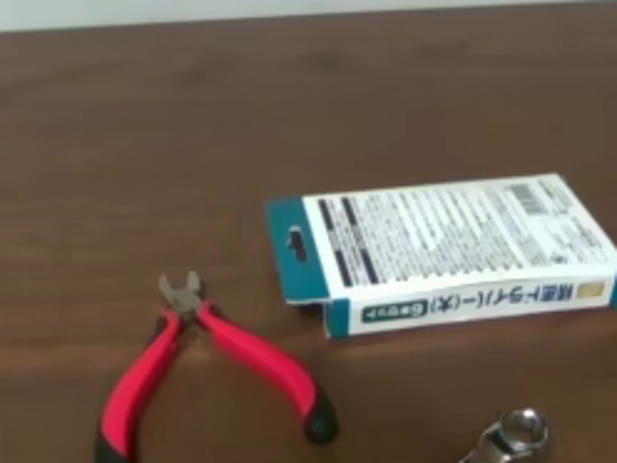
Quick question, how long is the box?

5.7 in

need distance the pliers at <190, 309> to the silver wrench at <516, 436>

5.4 in

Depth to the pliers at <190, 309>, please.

13.5 in

